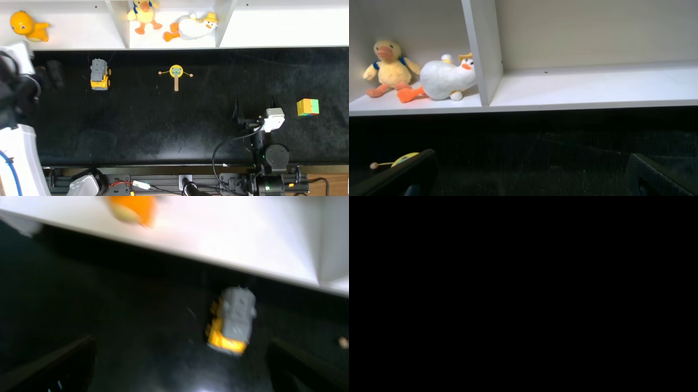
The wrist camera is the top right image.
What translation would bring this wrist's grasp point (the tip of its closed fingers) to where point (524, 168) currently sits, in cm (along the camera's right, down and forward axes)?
(0.4, 8.6, 20.5)

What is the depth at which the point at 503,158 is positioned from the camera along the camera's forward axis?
326 mm

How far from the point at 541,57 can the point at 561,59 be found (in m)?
0.056

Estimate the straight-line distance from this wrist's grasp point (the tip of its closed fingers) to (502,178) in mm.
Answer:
216

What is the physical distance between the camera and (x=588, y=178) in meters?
0.278

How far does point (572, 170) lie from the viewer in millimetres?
293

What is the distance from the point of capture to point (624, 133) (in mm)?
356

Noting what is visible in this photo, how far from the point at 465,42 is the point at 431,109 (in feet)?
0.652

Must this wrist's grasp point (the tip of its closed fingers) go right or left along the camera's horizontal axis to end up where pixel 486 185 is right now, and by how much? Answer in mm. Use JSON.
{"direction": "left", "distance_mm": 58}

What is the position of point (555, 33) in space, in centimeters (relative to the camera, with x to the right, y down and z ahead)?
(8.2, -16.5, 44.5)

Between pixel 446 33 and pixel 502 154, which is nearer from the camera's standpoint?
pixel 502 154

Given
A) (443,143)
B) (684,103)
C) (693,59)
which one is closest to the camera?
(684,103)

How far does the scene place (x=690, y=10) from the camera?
0.420 m

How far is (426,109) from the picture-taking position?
33.3 centimetres

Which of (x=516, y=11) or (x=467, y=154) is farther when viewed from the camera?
(x=516, y=11)

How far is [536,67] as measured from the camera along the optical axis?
1.603 feet

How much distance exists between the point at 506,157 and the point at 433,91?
0.187m

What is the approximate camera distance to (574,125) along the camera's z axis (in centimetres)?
38.7

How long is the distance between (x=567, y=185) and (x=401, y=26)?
0.498 meters

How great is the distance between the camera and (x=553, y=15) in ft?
1.395

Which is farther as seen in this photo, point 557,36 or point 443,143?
point 557,36

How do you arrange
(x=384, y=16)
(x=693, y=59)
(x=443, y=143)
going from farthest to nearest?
(x=693, y=59), (x=384, y=16), (x=443, y=143)

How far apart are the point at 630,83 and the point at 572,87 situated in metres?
0.123

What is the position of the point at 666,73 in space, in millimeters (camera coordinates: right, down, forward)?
(326, -59, 401)

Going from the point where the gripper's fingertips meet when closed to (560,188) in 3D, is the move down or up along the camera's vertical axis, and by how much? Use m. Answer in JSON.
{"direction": "down", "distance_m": 0.103}

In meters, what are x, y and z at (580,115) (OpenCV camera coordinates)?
(0.134, 0.036, 0.418)

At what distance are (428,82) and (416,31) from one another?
0.184m
